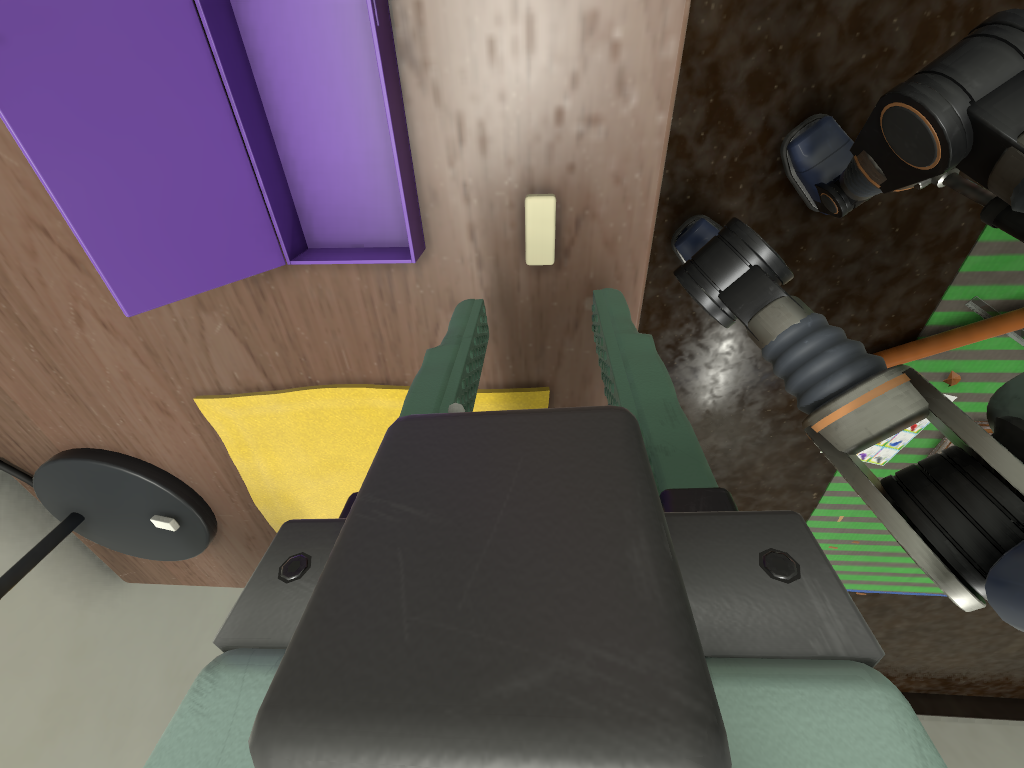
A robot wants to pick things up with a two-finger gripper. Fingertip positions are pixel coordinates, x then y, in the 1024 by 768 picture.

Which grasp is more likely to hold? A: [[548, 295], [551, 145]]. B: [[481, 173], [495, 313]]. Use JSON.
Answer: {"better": "A", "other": "misses"}

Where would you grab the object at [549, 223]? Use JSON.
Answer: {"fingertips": [[506, 228], [573, 227]]}

